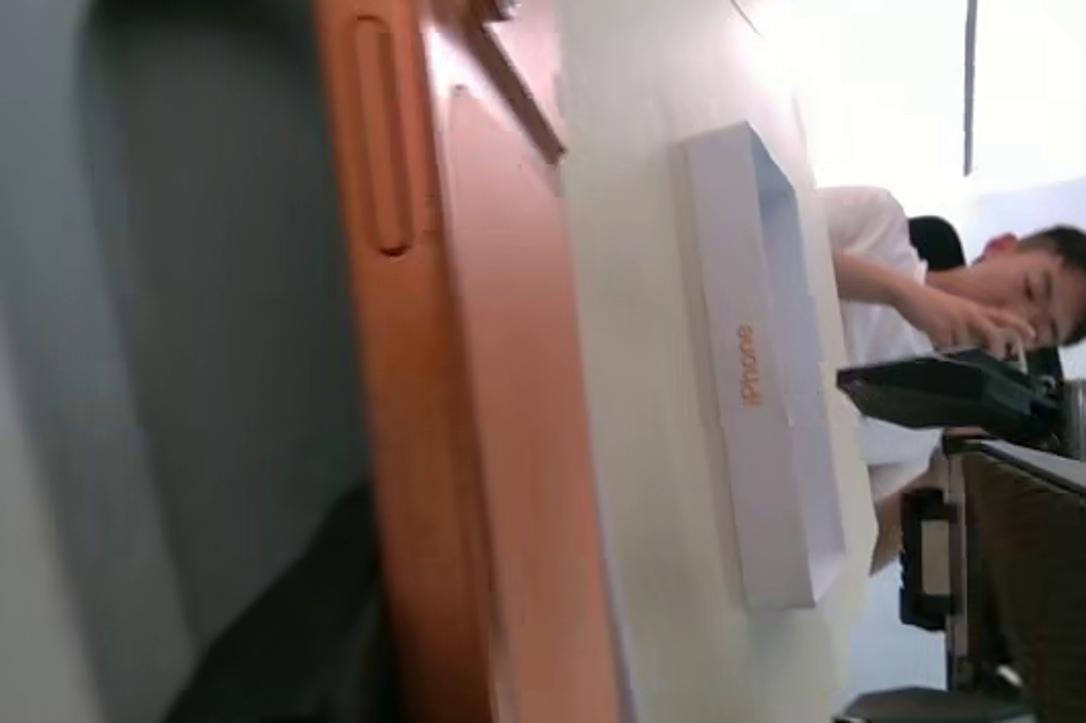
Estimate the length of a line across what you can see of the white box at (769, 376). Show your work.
Real size ≈ 19.7 cm
Endpoints: (738, 126), (799, 607)
Size in the image = √((799 - 738)² + (607 - 126)²) = 485 px
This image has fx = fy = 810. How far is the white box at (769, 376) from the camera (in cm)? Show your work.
Depth = focal length · real size / size in the image = 810 · 19.7 / 485 = 32.9 cm
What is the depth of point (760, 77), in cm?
53.0
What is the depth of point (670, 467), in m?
0.26
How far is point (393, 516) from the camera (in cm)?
6.3
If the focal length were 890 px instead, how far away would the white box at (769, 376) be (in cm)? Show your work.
Depth = focal length · real size / size in the image = 890 · 19.7 / 485 = 36.2 cm
